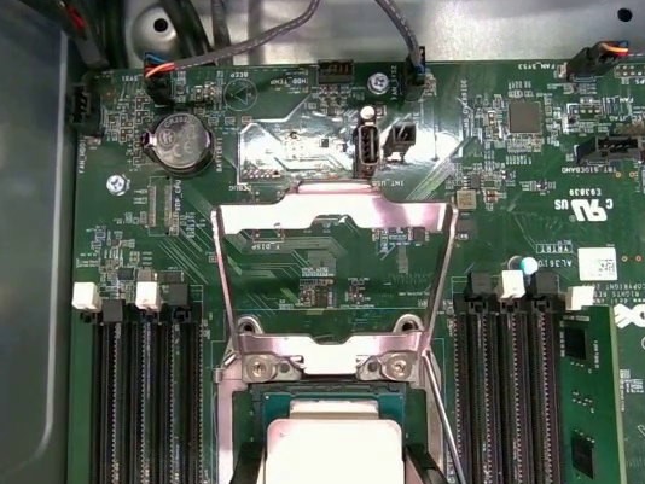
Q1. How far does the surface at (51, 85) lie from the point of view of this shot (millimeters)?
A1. 160

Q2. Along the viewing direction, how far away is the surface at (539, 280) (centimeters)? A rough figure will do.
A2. 15

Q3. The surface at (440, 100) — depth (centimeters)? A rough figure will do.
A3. 18

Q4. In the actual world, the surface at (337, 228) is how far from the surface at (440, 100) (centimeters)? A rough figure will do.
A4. 6

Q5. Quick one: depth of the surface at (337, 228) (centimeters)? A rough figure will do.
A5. 17

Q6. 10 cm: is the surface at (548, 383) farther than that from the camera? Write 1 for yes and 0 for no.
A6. 1

